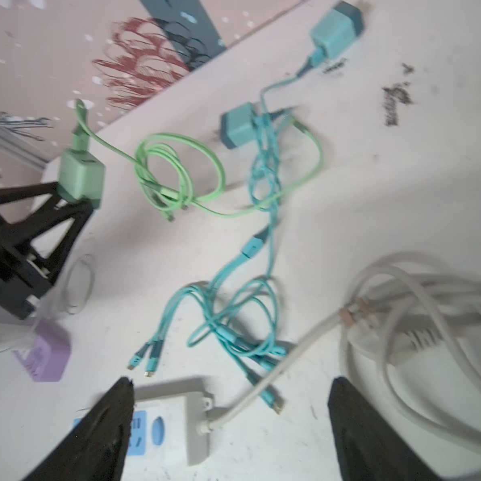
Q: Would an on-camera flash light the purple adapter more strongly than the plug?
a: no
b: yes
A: a
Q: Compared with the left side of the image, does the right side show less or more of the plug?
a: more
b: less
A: b
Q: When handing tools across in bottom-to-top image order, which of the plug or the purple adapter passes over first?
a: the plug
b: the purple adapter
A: b
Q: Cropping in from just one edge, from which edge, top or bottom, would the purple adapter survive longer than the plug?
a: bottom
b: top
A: b
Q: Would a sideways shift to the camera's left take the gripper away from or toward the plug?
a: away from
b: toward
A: b
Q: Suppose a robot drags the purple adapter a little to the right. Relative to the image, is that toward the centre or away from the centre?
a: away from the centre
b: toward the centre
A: b
